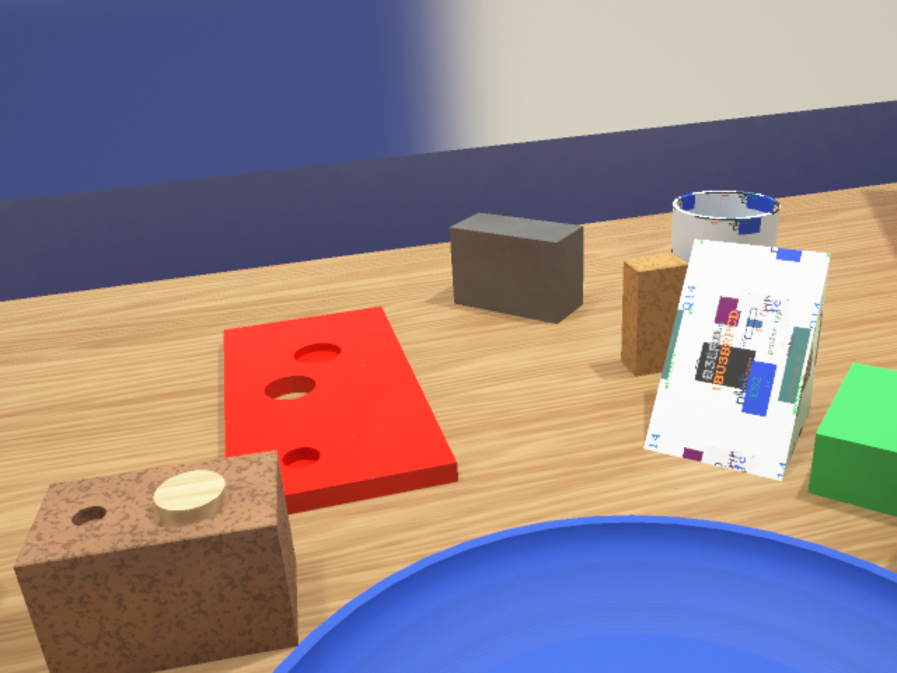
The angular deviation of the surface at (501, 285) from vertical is 0 degrees.
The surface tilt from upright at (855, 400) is 90 degrees.
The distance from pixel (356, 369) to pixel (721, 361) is 8.1 in.
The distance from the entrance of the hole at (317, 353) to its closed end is 0.2 in.
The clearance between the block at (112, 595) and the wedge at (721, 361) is 7.0 in.
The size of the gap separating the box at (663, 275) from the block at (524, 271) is 2.7 in.
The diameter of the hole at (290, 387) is 1.2 in.
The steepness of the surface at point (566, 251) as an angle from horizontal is 90 degrees.
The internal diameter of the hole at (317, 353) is 1.2 in.
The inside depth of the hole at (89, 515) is 0.2 in.
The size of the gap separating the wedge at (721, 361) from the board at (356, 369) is 3.7 in.
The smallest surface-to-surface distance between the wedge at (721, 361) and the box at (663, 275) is 0.8 in.
